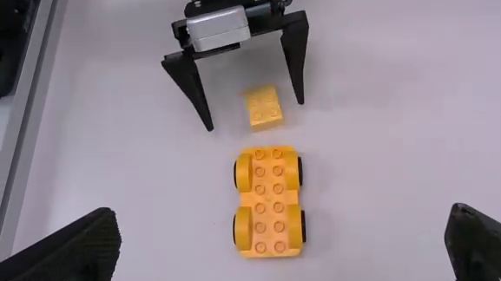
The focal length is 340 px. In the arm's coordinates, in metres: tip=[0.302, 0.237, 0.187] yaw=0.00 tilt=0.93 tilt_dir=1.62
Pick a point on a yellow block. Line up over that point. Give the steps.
Yellow block: at (263, 102)
Going straight down, the gripper lands at: (301, 258)
Offset right in the image: about -0.032 m
Offset up in the image: about 0.141 m
Image right, in the arm's axes = (cos(yaw), sin(yaw)) = (cos(0.00), sin(0.00)) = (1.000, 0.000)
Image up, in the arm's axes = (-sin(yaw), cos(yaw)) = (0.000, 1.000)
Move = offset right * image right + offset up * image up = -0.032 * (1.000, 0.000) + 0.141 * (0.000, 1.000) = (-0.032, 0.141) m
New position = tip + move = (0.302, 0.237) + (-0.032, 0.141) = (0.270, 0.378) m
Length of the move = sqrt((-0.032)^2 + 0.141^2) = 0.145 m
Lined up to begin with (within 0.02 m)? 0.145 >= 0.02, so no
